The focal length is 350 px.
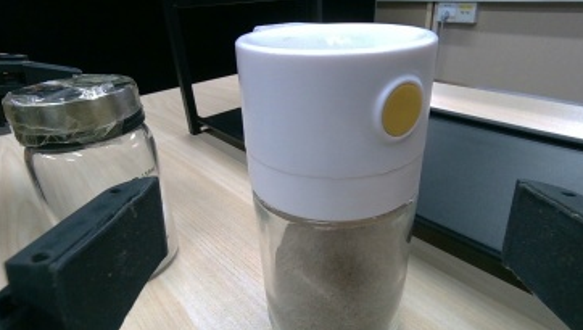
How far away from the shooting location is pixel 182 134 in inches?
15.05

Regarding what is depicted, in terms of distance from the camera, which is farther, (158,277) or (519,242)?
(158,277)

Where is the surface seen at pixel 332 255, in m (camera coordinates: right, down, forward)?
(0.013, 0.028, 0.107)

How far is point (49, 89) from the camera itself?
6.26 inches

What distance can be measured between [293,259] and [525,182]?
0.069 metres

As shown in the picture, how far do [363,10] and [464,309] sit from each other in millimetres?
1304

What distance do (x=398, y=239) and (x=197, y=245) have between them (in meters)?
0.143

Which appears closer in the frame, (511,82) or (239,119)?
(239,119)

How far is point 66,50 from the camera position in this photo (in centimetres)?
105.6

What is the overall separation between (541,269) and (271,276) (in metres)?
0.082

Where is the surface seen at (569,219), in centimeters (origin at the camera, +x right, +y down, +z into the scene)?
(5.8, 1.1, 7.1)

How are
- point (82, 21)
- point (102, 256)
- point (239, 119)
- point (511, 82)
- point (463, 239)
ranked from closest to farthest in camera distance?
point (102, 256)
point (463, 239)
point (239, 119)
point (82, 21)
point (511, 82)

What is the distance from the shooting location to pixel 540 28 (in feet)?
4.182

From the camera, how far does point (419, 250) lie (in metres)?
0.201

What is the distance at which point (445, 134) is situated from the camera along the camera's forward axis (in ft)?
1.067

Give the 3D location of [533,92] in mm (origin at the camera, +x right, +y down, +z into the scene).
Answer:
(953, -285, 1346)

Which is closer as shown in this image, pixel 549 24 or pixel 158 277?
pixel 158 277

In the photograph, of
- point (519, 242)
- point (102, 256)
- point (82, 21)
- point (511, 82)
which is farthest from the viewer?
point (511, 82)

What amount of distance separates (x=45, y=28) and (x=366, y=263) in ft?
4.035

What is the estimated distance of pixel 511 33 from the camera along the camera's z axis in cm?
135.3

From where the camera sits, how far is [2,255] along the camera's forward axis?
0.719 feet

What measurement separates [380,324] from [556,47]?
1542 millimetres

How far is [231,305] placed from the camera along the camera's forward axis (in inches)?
6.92
